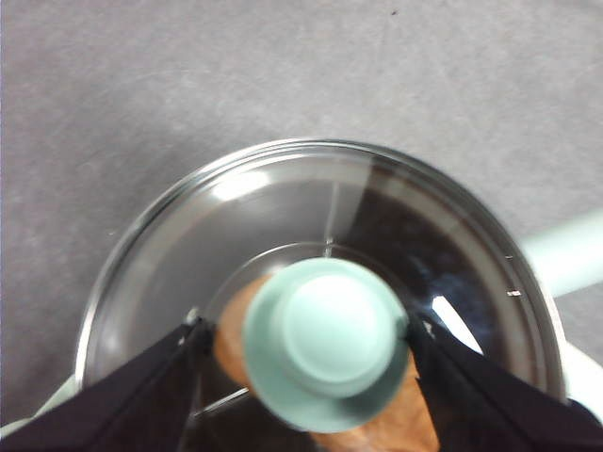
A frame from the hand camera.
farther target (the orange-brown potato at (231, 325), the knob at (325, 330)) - The orange-brown potato
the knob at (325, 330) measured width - 4.8 cm
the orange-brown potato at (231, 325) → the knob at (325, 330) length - 7.0 cm
